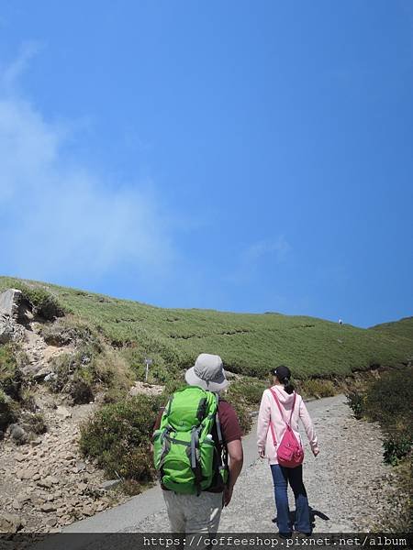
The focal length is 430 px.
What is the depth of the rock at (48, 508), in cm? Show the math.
Edge pixels: (40, 510), (56, 507)
Physical size ≈ 33.3 cm
Size in the image = √((56 − 40)² + (510 − 507)²) = 16 px
Depth = focal length × physical size ÷ size in the image = 430 × 33.3 ÷ 16 = 894.9 cm
